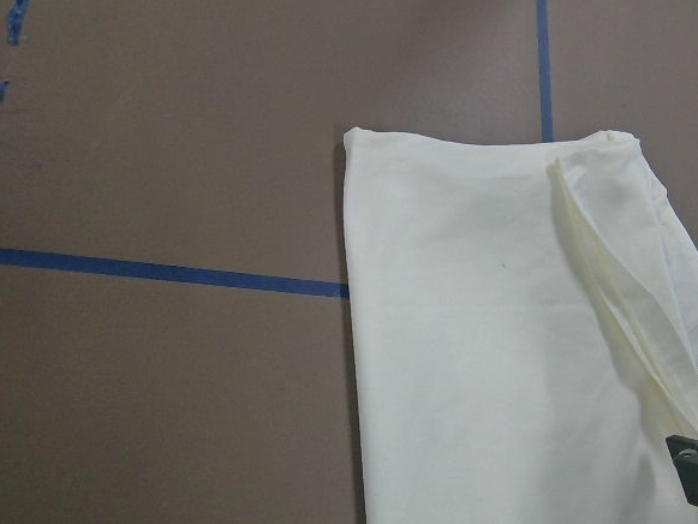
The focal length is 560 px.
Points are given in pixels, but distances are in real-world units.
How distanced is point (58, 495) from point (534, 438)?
0.968ft

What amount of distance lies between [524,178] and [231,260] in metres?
0.227

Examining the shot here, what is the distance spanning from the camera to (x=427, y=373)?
0.372 meters

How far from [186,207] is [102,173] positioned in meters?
0.056

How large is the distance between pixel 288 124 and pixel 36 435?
0.822 feet

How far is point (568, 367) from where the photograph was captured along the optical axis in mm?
396

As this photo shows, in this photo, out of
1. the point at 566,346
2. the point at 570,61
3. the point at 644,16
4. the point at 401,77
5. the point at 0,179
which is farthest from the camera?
the point at 644,16

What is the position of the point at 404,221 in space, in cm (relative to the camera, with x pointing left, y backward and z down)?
(-3.9, -39.6, -2.9)

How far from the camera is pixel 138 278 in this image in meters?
0.352

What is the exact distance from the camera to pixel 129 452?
12.88 inches

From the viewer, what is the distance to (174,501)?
32.6 cm

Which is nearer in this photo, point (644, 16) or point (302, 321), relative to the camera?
point (302, 321)

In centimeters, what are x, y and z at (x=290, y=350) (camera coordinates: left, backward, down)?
(3.8, -36.1, 5.7)

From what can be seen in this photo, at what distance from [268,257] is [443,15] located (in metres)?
0.251

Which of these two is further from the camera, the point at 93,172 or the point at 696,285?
the point at 696,285

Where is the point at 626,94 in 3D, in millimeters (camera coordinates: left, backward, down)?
(-240, -477, -145)

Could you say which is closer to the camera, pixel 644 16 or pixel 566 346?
pixel 566 346

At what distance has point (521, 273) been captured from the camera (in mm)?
407

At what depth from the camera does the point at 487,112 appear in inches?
17.36

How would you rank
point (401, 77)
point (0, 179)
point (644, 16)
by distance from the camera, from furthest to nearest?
point (644, 16) → point (401, 77) → point (0, 179)

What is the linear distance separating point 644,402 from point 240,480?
0.286 meters

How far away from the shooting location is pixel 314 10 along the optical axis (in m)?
0.427

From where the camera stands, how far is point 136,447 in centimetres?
32.9
